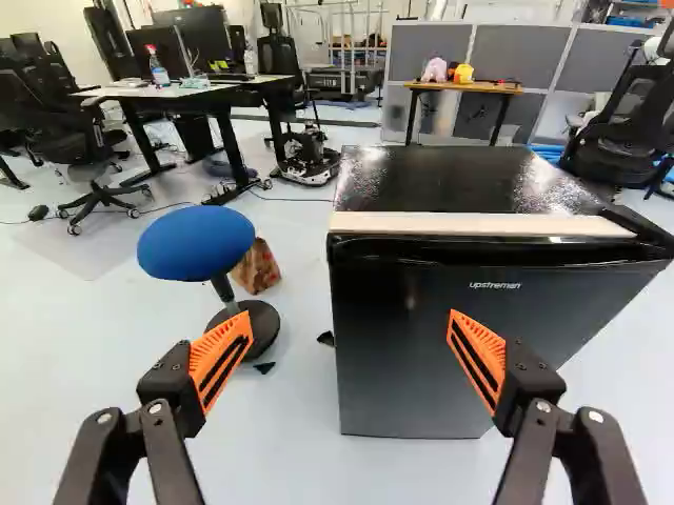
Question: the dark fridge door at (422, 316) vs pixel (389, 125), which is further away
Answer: pixel (389, 125)

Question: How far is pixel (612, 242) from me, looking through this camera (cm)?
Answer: about 31.8 centimetres

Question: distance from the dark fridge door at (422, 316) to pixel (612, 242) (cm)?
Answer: about 26.2 centimetres

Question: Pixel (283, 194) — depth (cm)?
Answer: about 218.9 centimetres

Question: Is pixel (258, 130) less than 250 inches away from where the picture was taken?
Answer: yes

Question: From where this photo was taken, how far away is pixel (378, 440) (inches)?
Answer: about 32.4 inches

